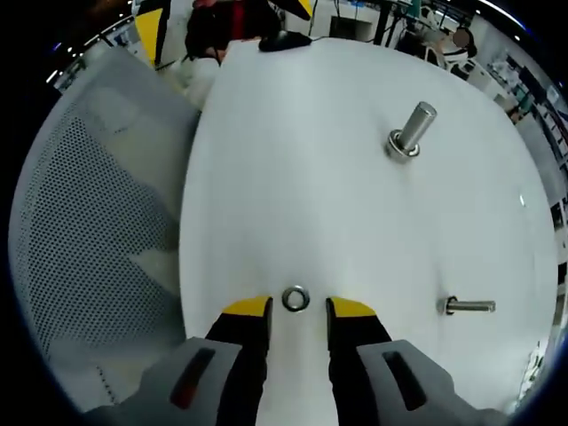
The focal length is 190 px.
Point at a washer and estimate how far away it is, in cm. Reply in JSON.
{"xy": [295, 299], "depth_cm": 12.2}
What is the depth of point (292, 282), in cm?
12.6
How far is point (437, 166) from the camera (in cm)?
16.0
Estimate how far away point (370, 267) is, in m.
0.13
